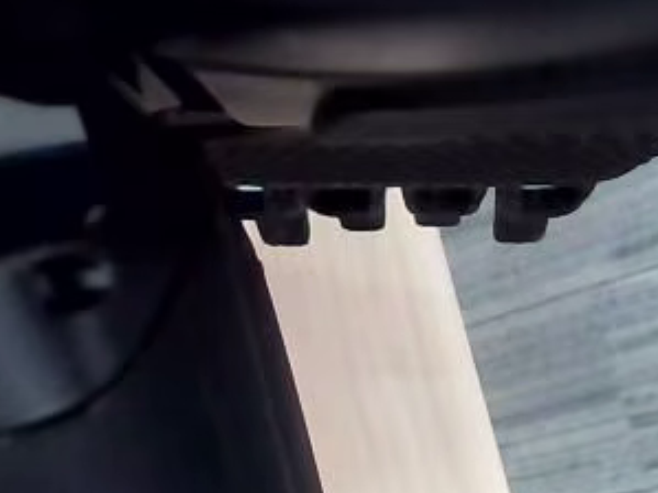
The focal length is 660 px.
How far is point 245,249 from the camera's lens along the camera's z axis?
0.202 ft

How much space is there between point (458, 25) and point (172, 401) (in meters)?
0.032

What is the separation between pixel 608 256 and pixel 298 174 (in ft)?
1.909

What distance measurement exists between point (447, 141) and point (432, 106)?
1.2 centimetres

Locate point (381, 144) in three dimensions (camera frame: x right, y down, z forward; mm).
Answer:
(5, -10, 68)

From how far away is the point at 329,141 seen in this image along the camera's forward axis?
0.064m

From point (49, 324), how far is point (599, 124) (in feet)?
0.159

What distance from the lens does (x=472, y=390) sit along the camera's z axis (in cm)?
61.5

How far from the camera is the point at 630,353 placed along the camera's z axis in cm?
57.2

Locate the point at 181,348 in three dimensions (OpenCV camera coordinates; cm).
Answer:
(-1.0, 0.7, 4.6)

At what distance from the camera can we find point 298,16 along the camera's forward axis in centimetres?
4.6

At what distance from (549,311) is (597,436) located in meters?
0.123

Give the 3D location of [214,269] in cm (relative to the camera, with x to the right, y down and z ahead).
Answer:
(-0.9, 0.2, 5.2)

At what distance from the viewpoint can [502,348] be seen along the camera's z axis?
0.629m

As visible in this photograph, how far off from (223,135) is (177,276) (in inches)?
0.74

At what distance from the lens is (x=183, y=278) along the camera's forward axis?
4.8 centimetres

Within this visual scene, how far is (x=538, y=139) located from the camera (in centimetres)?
7.1

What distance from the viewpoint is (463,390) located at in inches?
23.71
